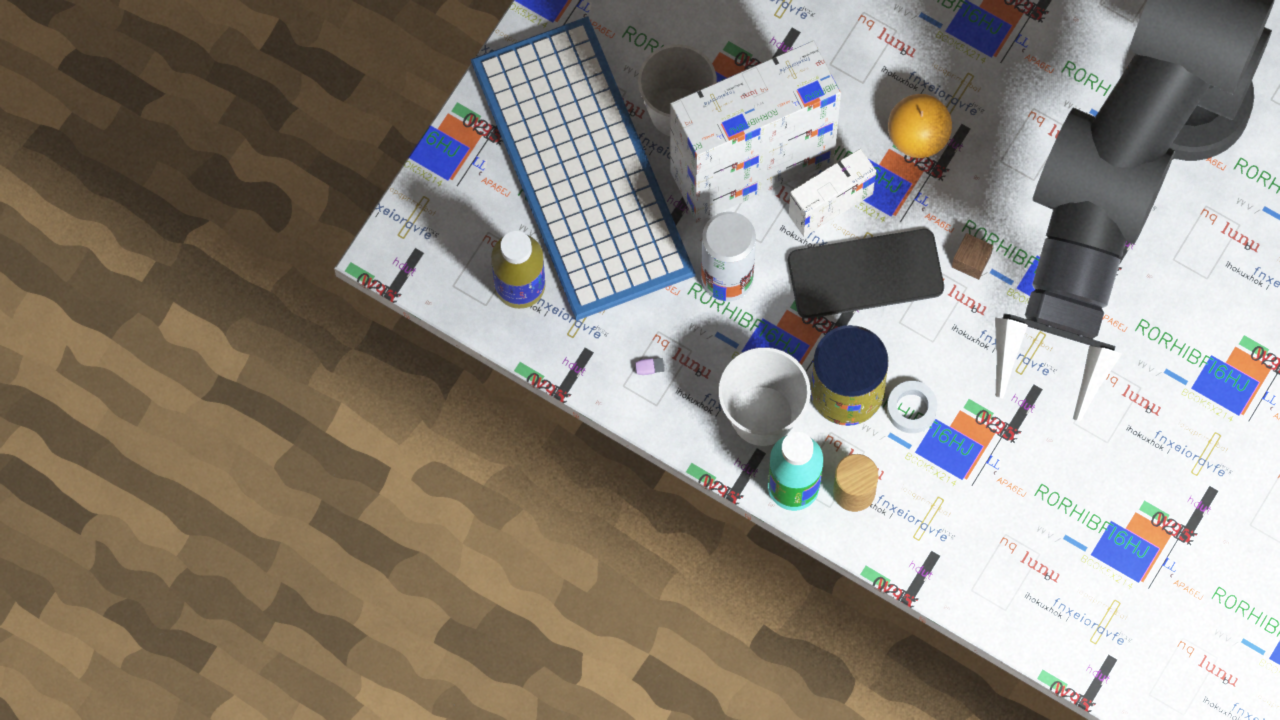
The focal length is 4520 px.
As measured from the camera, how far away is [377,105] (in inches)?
220.34

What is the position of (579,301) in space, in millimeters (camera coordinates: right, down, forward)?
(-61, -59, 4579)

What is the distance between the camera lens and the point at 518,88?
464.4 centimetres

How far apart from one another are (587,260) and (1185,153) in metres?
0.620

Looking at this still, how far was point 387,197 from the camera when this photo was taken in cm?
462.8

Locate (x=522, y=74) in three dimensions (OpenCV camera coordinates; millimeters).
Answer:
(-121, -294, 4649)

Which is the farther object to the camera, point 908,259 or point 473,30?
point 473,30

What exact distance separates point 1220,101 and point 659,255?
58.6 centimetres

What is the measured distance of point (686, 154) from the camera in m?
4.484

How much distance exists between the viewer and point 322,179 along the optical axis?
219.23 inches

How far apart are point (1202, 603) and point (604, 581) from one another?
43.25 inches

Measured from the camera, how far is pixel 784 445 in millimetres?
4400

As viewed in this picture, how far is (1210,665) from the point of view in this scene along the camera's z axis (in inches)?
176.28

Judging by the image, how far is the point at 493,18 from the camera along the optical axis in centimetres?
563.0

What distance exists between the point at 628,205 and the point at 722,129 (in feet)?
0.683

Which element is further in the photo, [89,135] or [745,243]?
[89,135]
